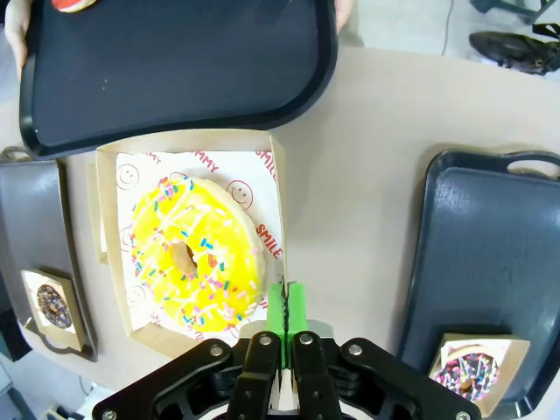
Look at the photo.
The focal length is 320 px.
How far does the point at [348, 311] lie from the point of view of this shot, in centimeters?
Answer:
Looks like 37.1 cm.
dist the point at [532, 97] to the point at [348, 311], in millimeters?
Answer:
Best guess: 342 mm.
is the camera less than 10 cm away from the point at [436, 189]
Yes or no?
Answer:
No
